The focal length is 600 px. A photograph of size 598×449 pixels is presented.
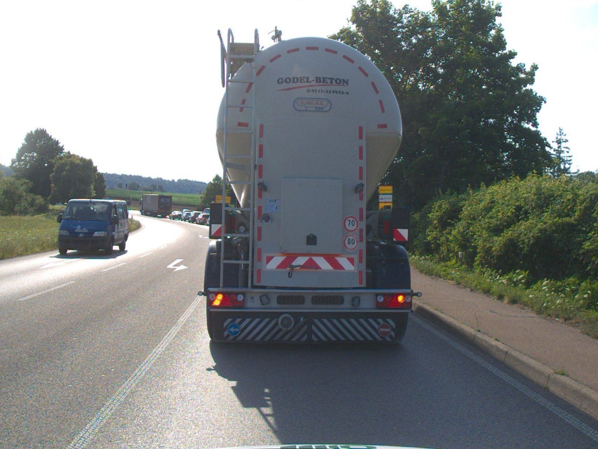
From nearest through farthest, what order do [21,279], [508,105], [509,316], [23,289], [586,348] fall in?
[586,348] < [509,316] < [23,289] < [21,279] < [508,105]

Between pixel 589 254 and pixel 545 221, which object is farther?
pixel 545 221

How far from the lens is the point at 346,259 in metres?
7.12

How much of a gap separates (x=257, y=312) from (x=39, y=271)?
38.4 ft

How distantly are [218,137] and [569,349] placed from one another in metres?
4.85

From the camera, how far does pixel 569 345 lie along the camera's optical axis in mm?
7126

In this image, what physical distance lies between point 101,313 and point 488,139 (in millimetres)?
19696

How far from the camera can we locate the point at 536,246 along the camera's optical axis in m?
11.8

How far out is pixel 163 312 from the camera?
9973 mm

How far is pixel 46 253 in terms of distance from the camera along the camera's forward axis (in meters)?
24.4

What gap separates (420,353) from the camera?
719 centimetres

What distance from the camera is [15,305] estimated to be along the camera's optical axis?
10400 mm

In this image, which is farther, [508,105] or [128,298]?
[508,105]

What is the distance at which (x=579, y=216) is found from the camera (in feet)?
36.9

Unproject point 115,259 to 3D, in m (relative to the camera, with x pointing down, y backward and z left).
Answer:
(1.18, -21.14, 6.45)

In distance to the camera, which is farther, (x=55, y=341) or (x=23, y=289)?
(x=23, y=289)

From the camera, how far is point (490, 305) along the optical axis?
1050 centimetres

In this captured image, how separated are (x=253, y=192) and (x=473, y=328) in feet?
11.3

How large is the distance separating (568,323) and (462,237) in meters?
8.27

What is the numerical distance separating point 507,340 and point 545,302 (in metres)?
3.00

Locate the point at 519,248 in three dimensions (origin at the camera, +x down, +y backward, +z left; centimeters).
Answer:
(48, -1275, -465)

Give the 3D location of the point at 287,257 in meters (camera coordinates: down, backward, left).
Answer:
(0.37, -7.07, 0.13)

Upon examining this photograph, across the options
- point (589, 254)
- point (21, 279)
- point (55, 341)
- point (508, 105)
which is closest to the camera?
point (55, 341)
